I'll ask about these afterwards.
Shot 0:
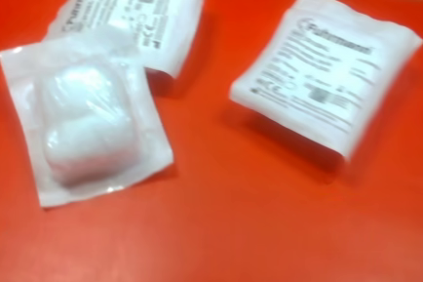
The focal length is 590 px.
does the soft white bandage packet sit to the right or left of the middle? Right
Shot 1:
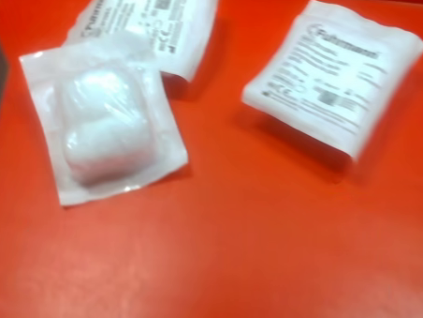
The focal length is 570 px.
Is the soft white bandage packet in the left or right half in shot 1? Right
